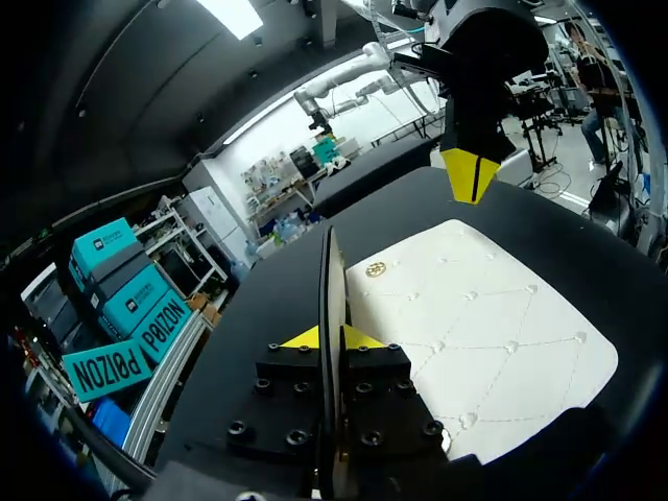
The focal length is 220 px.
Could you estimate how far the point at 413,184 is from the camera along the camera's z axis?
1.701 ft

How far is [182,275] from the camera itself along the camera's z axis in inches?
106.73

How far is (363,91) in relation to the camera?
1.731 metres

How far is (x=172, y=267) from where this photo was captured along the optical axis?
8.524 feet

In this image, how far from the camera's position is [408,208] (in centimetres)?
42.2

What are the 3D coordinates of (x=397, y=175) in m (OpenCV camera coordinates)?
(0.308, -0.353, 1.003)

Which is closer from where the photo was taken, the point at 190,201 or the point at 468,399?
the point at 468,399

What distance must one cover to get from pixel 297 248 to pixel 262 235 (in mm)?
4297

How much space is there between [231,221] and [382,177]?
407.6 centimetres

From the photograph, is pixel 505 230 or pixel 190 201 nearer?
pixel 505 230

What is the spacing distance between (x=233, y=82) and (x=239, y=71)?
331 mm

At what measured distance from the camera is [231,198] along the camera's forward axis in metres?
4.483

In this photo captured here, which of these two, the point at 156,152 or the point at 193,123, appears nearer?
the point at 156,152

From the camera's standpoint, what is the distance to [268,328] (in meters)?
0.345

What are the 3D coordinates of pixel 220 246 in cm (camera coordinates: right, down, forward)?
(-205.4, -3.2, 365.5)

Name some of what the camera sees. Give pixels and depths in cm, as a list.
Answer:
- bag [480,334]: 13.5 cm

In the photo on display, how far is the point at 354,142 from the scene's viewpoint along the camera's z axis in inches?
160.98

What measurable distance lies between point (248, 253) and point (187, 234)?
1.371 m
